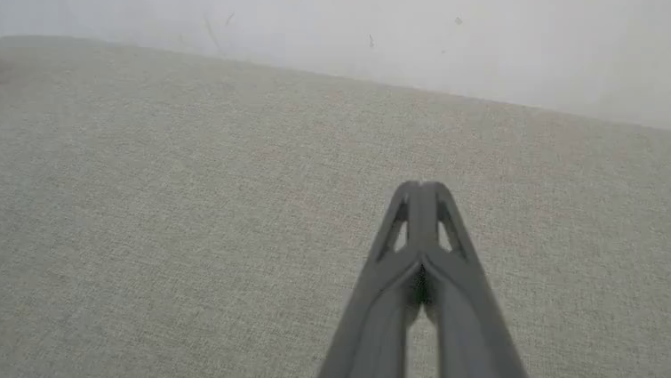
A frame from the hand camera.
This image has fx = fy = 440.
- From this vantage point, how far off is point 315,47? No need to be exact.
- approx. 66 centimeters
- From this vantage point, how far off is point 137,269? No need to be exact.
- approx. 29 centimeters
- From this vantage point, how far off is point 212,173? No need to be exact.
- approx. 35 centimeters
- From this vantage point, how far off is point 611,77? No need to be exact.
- approx. 52 centimeters
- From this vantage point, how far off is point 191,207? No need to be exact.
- approx. 33 centimeters
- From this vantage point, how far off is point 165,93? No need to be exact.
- approx. 46 centimeters
